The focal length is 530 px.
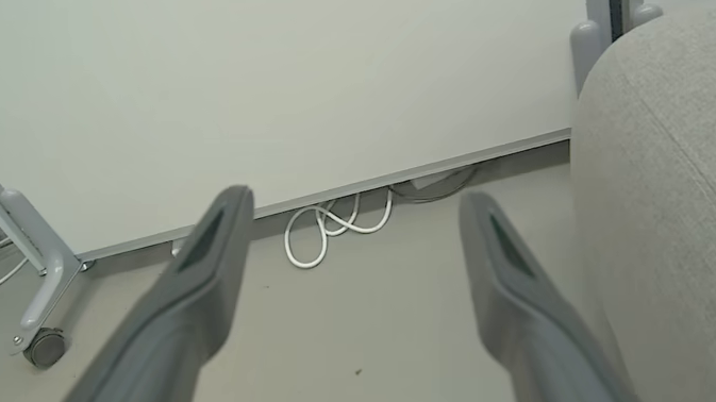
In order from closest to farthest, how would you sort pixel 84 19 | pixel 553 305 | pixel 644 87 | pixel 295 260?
pixel 553 305
pixel 644 87
pixel 84 19
pixel 295 260

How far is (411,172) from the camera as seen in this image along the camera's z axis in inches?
33.03

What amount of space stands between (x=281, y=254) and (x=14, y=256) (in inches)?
29.59

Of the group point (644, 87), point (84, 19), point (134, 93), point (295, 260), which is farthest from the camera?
point (295, 260)

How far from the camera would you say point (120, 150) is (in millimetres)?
824

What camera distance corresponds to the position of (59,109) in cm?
78.0

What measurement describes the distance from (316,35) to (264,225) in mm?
409

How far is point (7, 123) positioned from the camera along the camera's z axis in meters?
0.796

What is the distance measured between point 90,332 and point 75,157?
301 millimetres

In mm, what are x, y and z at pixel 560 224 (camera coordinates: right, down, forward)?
(291, 34, 750)

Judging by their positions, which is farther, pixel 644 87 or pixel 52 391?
pixel 52 391

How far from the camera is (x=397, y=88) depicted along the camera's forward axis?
748mm

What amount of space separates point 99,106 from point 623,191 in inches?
28.51

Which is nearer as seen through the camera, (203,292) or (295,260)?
(203,292)

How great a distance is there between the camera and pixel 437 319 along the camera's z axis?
690mm

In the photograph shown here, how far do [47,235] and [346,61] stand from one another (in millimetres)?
633

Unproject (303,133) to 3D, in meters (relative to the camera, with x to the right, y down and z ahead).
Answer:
(-0.085, -0.105, 0.798)

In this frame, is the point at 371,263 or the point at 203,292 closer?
the point at 203,292

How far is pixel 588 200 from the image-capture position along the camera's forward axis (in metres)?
0.451

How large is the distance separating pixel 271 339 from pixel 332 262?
6.14 inches

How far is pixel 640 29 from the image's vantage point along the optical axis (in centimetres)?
43.4

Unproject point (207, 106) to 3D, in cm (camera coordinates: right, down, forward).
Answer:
(-22.6, -14.2, 77.2)

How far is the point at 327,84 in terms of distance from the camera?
2.448ft
